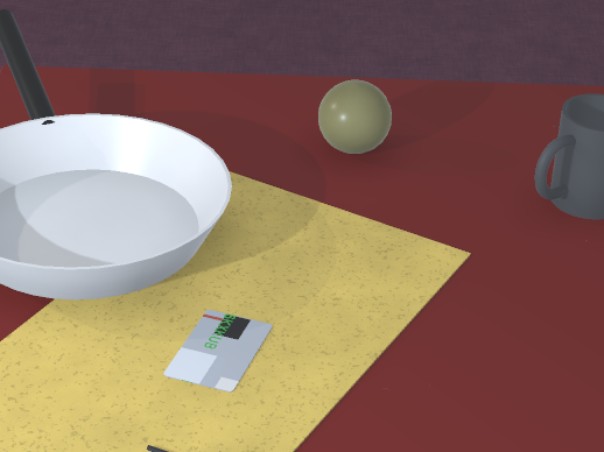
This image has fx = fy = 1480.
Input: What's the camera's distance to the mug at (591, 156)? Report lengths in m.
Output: 1.24
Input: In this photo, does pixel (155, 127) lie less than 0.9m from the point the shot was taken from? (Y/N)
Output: N
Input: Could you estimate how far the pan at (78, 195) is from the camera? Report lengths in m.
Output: 1.26
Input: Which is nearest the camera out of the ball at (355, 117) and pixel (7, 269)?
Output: pixel (7, 269)
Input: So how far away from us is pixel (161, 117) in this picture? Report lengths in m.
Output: 1.39
